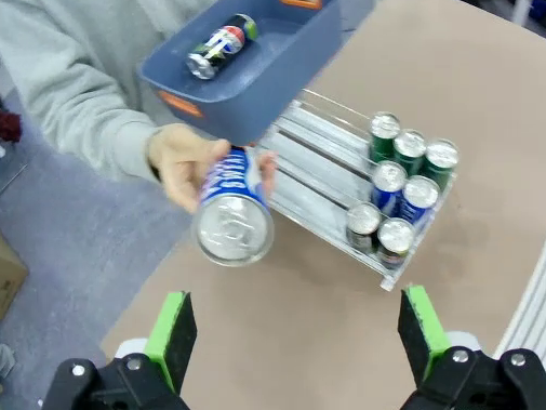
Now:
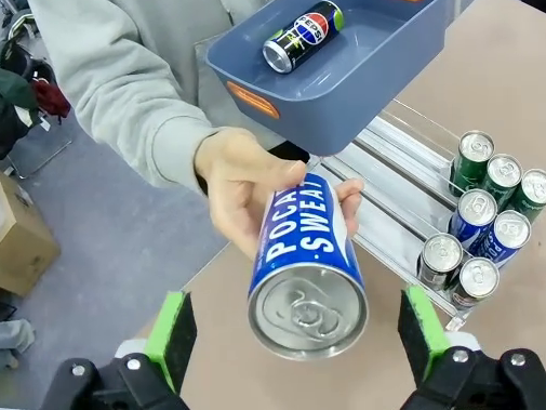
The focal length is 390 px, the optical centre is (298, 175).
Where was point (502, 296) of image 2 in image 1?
[428, 254]
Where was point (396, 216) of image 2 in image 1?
[326, 195]
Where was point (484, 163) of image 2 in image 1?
[393, 139]
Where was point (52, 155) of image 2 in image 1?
[9, 180]
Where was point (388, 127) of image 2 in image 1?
[314, 118]
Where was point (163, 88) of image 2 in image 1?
[114, 101]
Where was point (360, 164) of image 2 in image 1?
[293, 154]
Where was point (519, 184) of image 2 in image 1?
[425, 153]
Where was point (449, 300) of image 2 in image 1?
[379, 260]
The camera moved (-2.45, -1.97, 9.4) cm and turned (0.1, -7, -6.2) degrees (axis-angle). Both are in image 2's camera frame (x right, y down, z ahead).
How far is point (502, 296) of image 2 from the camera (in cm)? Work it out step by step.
Match in image 1: (428, 254)
Lens distortion: too large to triangulate
Depth ≈ 52.7 cm
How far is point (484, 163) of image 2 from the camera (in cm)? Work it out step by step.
Match in image 1: (393, 139)
Lens distortion: too large to triangulate
Depth ≈ 49.8 cm
